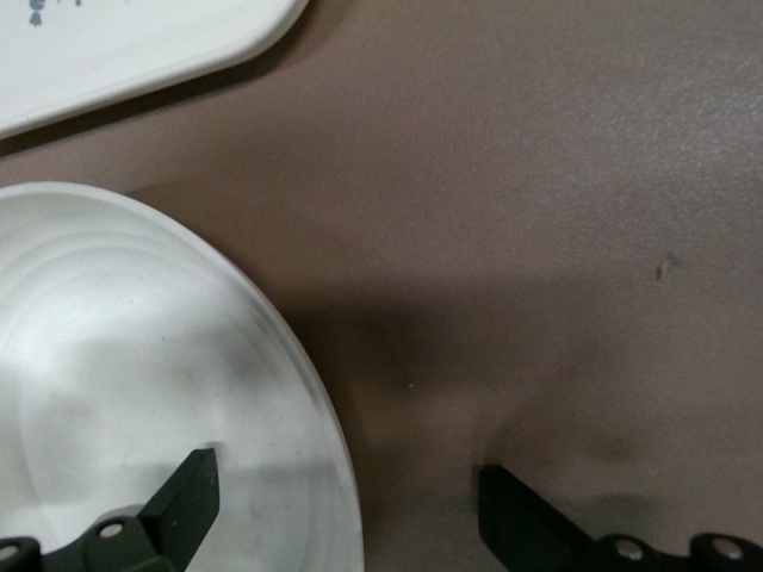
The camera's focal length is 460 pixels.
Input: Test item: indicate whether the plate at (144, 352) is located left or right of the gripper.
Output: Left
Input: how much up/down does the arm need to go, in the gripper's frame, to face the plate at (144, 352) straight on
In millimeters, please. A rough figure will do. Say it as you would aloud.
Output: Forty millimetres up
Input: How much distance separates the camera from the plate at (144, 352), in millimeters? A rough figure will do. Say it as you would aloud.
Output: One hundred fifty-two millimetres
